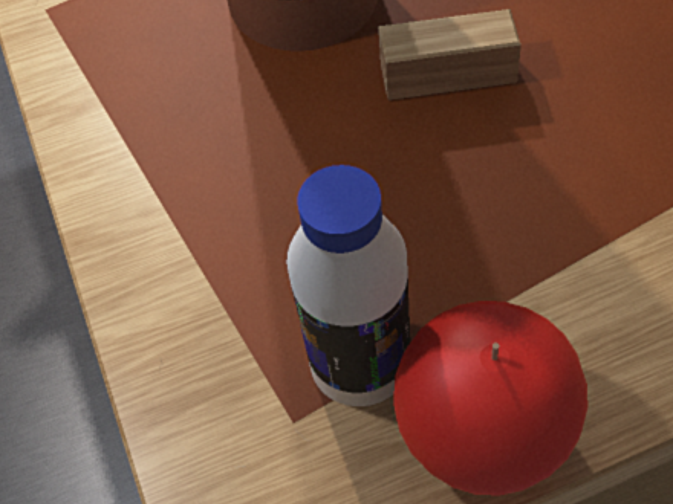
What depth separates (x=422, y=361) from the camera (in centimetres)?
41.5

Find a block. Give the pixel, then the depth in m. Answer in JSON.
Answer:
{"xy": [448, 54], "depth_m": 0.543}

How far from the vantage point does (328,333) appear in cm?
41.9

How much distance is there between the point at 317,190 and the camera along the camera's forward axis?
0.380 metres

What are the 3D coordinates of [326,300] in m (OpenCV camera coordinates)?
(-0.004, 0.018, 0.398)

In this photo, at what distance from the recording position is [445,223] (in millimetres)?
525

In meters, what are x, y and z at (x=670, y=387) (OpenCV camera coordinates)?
(0.153, 0.062, 0.469)

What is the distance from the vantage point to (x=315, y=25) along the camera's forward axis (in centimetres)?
57.7

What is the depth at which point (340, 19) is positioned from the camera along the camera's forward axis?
0.580m

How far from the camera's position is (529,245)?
51.5cm

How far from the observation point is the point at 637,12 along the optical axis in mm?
590

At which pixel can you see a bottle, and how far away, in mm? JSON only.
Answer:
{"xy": [349, 286], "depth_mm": 392}
